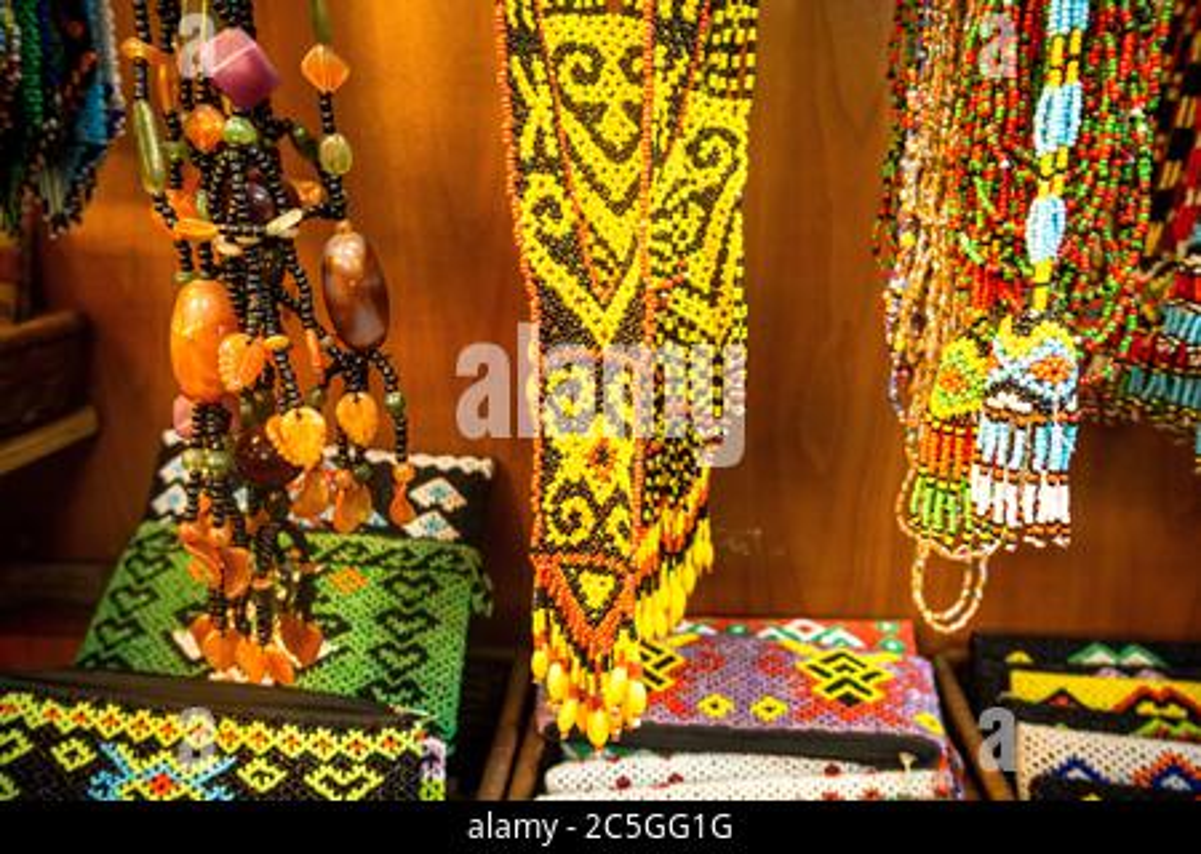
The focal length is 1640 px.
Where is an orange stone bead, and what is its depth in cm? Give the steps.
Position in the image: (201, 337)
Edges: (198, 401), (204, 281)
Apparent size = √((204 - 198)² + (401 - 281)²) = 120 px
Actual size ≈ 3.1 cm
Distance from the camera = focal length · actual size / apparent size = 1640 · 3.1 / 120 = 42.4 cm
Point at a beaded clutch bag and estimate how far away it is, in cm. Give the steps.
Position in the image: (356, 612)
Edges: (100, 607), (468, 623)
Apparent size = √((468 - 100)² + (623 - 607)²) = 368 px
Actual size ≈ 12.7 cm
Distance from the camera = focal length · actual size / apparent size = 1640 · 12.7 / 368 = 56.6 cm
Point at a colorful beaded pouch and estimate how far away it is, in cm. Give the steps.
Position in the image: (737, 772)
Edges: (545, 777), (951, 783)
Apparent size = √((951 - 545)² + (783 - 777)²) = 406 px
Actual size ≈ 13.3 cm
Distance from the camera = focal length · actual size / apparent size = 1640 · 13.3 / 406 = 53.7 cm
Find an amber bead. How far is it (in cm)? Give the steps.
Position in the image: (356, 289)
Edges: (342, 225), (366, 348)
Apparent size = √((366 - 342)² + (348 - 225)²) = 125 px
Actual size ≈ 3.2 cm
Distance from the camera = focal length · actual size / apparent size = 1640 · 3.2 / 125 = 42.0 cm
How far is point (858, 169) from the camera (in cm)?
55.1
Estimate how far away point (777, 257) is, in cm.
56.3
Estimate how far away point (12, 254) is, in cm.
58.2
